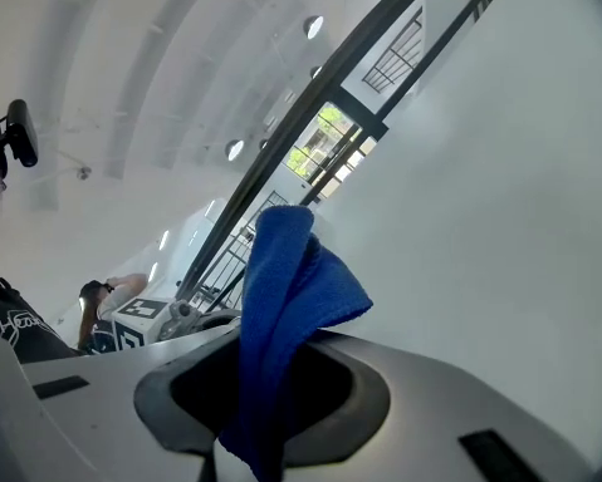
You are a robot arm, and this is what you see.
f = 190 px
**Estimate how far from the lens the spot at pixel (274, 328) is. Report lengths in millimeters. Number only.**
86

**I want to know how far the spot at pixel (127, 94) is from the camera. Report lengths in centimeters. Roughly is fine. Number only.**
167

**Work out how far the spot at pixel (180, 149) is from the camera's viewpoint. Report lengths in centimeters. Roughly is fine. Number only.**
354

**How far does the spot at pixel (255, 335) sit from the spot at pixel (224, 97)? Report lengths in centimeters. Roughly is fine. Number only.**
512

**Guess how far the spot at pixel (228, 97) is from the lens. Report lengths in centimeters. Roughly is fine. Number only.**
361

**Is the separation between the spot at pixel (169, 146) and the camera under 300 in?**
Yes.

